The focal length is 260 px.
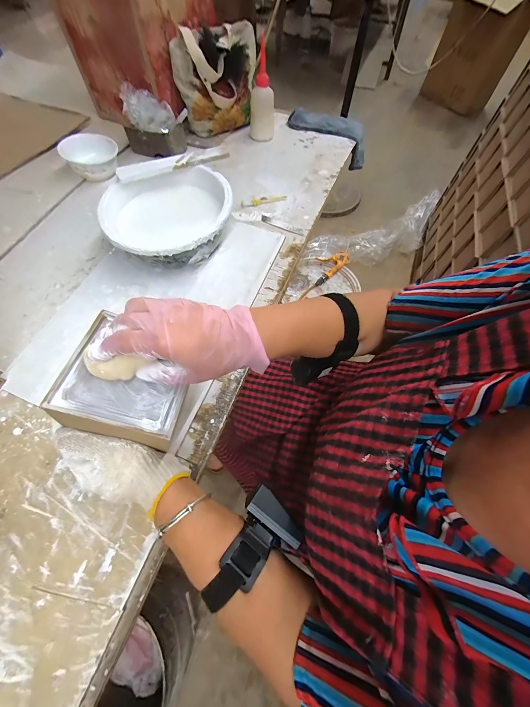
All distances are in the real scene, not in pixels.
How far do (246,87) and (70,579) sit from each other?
0.99 metres

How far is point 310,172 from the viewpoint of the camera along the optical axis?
62.5 cm

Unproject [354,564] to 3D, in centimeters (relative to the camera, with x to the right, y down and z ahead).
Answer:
(6.5, 15.1, 18.9)

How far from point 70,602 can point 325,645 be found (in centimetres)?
27.7

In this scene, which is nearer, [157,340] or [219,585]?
[157,340]

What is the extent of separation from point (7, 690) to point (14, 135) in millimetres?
1031

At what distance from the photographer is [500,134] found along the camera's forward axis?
0.95 m

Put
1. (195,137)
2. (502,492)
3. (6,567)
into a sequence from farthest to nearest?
(195,137) → (6,567) → (502,492)

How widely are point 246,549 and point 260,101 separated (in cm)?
87.7

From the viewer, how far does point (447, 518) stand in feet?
0.53

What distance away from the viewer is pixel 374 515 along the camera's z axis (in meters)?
0.17

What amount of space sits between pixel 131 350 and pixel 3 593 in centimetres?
32.8

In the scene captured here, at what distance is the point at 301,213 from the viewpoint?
560 mm

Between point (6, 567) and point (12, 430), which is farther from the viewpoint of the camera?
point (12, 430)

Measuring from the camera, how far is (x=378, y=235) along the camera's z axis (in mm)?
1432

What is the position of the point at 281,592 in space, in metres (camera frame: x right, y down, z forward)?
(0.015, 0.217, 0.239)

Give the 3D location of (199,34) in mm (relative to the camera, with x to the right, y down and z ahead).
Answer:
(-144, -698, 577)

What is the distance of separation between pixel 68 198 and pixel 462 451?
79.5 cm

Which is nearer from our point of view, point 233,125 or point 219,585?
point 219,585

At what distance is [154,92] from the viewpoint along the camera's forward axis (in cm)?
59.3

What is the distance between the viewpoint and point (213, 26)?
0.61 meters

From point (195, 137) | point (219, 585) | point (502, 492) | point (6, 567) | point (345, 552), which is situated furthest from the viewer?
point (195, 137)

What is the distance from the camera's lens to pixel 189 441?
1.187 ft
